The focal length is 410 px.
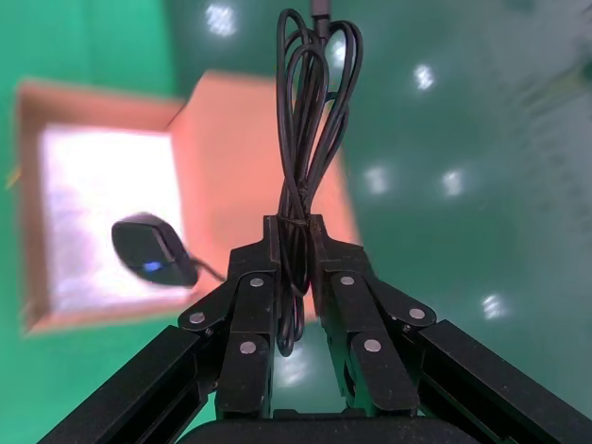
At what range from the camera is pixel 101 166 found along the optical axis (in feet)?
1.365

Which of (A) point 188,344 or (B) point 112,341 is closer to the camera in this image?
(A) point 188,344

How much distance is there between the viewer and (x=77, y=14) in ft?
1.453

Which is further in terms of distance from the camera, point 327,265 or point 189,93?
point 189,93

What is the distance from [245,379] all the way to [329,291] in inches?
1.64

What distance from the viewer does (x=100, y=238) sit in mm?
402

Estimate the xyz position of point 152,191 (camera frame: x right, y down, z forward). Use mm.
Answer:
(-157, -34, 442)

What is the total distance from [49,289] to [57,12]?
0.987 ft

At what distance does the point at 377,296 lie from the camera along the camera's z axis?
0.110m

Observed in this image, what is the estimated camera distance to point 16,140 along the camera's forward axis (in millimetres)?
371

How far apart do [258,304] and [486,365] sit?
0.171 feet

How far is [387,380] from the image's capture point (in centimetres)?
7.9

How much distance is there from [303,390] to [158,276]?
22.9cm

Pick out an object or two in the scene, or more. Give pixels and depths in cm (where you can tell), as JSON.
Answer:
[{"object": "bundled cord", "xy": [314, 116]}, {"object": "mouse", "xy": [150, 248]}, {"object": "box", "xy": [102, 202], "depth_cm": 40.9}]

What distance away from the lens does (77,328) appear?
37.8cm

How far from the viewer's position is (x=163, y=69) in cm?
49.0

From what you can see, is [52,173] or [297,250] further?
[52,173]

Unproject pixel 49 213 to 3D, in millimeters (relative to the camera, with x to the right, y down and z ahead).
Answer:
(-236, -8, 378)
